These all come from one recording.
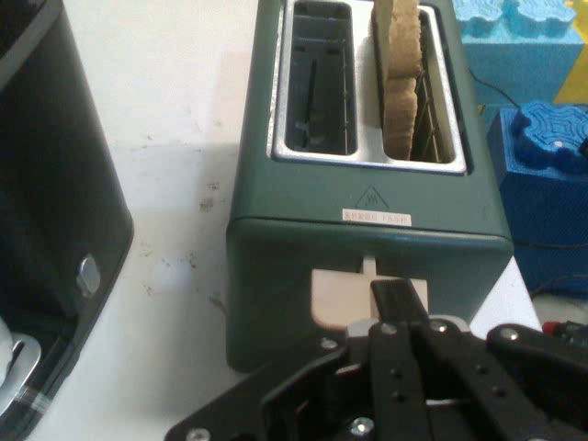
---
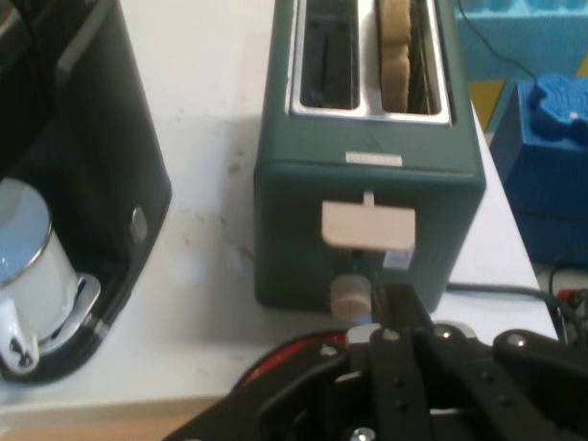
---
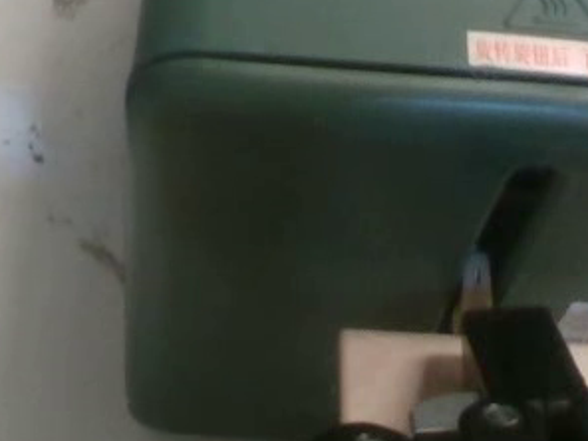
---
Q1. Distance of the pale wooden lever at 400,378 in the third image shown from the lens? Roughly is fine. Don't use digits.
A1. One hundred eighty-six millimetres.

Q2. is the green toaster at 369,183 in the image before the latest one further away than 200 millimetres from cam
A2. Yes.

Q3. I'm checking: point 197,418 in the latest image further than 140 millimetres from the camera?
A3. Yes.

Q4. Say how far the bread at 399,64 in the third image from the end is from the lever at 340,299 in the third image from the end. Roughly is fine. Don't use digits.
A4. One hundred twelve millimetres.

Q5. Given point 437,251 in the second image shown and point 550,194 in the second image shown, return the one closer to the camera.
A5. Point 437,251 in the second image shown.

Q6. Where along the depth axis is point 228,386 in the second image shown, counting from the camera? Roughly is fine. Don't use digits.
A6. Three hundred ninety-three millimetres.

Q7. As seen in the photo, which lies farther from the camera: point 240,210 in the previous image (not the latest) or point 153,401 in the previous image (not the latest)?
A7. Point 240,210 in the previous image (not the latest).

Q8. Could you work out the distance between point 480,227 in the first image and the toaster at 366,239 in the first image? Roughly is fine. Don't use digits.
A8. Fifty millimetres.

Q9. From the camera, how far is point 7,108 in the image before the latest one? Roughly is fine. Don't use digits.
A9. Two hundred eighty-two millimetres.

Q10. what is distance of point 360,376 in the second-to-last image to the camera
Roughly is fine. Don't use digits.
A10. One hundred thirty-five millimetres.

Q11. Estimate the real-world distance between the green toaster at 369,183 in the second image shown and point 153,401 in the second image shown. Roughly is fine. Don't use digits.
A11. One hundred ninety-four millimetres.

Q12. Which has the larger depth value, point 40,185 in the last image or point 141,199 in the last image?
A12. Point 40,185 in the last image.

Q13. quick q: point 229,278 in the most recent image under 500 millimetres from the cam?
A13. Yes.

